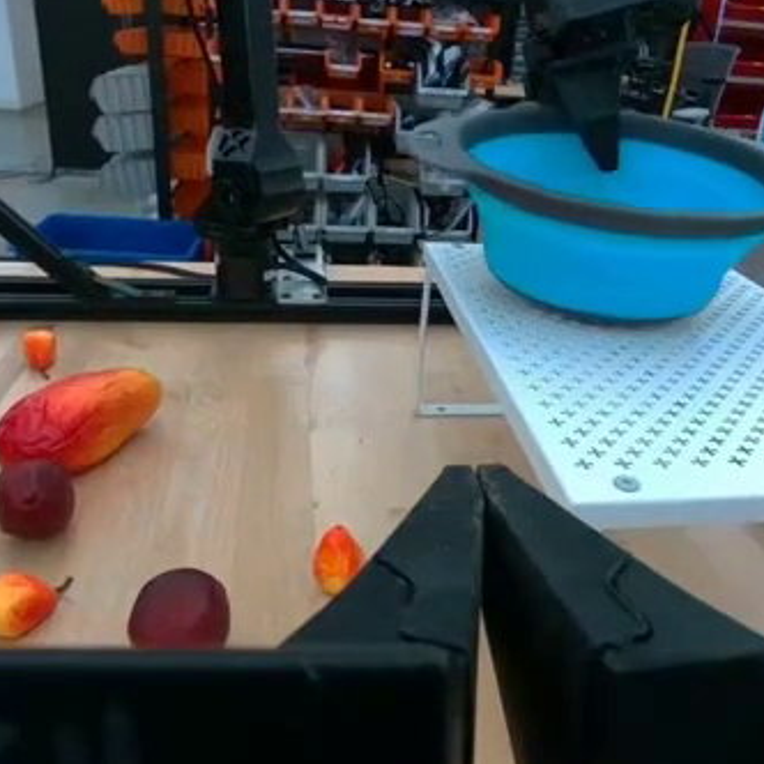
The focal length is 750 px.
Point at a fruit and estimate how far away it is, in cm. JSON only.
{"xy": [70, 422], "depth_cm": 47.1}
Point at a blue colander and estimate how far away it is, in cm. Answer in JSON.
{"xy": [617, 245], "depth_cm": 37.8}
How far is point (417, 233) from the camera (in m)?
2.390
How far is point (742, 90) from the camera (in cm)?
412.2
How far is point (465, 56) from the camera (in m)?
2.235
